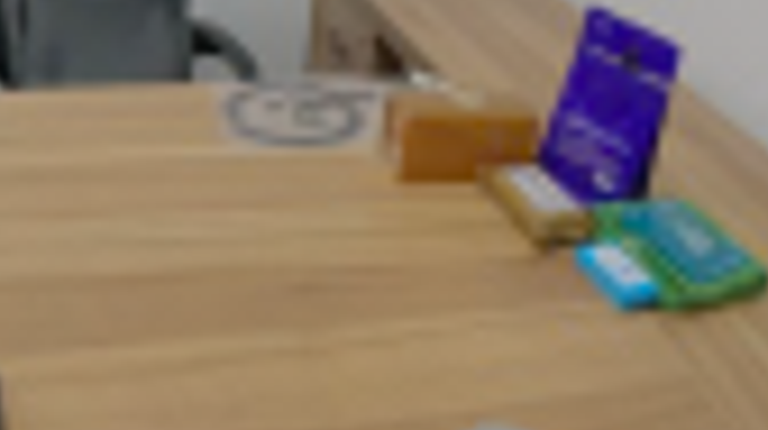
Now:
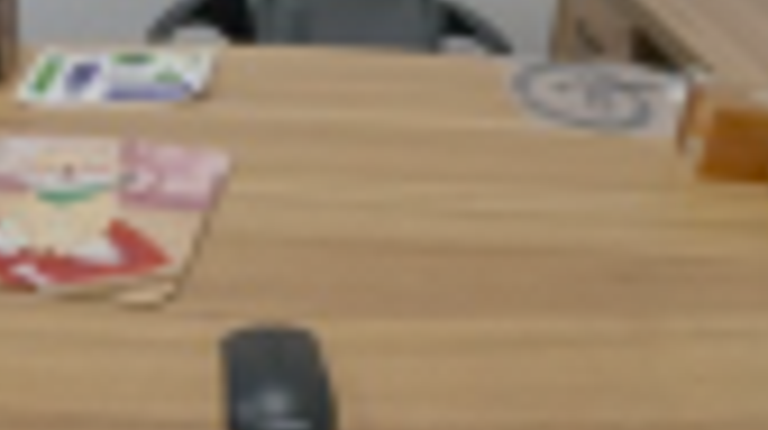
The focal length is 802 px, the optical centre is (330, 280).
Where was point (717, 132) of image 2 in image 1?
[415, 139]
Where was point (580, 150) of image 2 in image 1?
[280, 169]
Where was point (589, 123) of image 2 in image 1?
[295, 140]
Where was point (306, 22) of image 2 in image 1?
[57, 56]
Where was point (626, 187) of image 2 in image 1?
[320, 201]
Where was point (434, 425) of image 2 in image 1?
out of view
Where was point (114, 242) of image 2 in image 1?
out of view
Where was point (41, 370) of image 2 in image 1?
out of view
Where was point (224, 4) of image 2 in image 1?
out of view
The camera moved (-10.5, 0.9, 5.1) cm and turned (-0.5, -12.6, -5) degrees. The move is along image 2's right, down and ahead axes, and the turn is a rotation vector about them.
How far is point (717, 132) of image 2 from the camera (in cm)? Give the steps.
Same point in image 1: (415, 139)
Lens distortion: too large to triangulate
Estimated depth ≈ 69.0 cm
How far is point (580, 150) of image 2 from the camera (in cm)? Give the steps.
Same point in image 1: (280, 169)
Lens distortion: too large to triangulate
Estimated depth ≈ 73.5 cm
